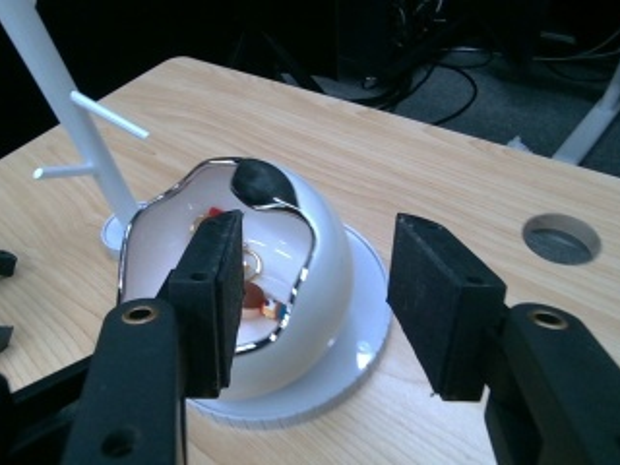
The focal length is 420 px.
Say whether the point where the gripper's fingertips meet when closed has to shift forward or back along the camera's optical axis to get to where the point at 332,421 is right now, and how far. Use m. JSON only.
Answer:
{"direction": "forward", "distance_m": 0.130}

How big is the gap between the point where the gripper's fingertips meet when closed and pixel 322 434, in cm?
16.4

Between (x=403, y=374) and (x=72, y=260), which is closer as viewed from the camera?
(x=403, y=374)

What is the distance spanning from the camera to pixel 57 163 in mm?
454

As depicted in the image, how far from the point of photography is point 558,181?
35.3 centimetres

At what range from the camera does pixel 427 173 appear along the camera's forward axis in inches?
14.80

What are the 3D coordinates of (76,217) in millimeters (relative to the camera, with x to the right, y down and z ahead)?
(-224, -14, 388)

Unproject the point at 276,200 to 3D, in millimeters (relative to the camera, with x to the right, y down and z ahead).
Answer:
(-16, -15, 200)

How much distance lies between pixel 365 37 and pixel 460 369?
5.226 feet

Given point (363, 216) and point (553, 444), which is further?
point (363, 216)

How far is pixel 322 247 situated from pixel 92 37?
100.1cm

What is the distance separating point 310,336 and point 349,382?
0.212 feet

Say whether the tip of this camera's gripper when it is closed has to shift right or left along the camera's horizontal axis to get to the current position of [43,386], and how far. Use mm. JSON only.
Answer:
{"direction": "left", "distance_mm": 44}

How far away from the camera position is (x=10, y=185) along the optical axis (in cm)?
43.8

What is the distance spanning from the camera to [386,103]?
161.5cm

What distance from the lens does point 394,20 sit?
60.46 inches

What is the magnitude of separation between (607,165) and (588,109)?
0.917 feet

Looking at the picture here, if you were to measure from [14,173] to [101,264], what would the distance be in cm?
21.2

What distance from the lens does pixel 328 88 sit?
1691 millimetres

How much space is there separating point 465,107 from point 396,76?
0.922 feet

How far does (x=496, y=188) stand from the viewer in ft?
1.164

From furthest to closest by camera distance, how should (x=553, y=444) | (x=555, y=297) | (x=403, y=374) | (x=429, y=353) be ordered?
(x=555, y=297) > (x=403, y=374) > (x=429, y=353) > (x=553, y=444)

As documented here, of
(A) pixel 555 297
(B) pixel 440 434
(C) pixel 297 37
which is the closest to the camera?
(B) pixel 440 434

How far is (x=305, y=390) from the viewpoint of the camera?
0.241 m

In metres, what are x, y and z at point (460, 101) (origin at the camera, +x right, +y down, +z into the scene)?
(0.548, -0.480, 1.576)

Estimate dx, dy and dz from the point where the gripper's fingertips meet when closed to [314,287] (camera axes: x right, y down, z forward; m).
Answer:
(0.000, 0.016, 0.076)

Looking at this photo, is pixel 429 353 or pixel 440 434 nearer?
pixel 429 353
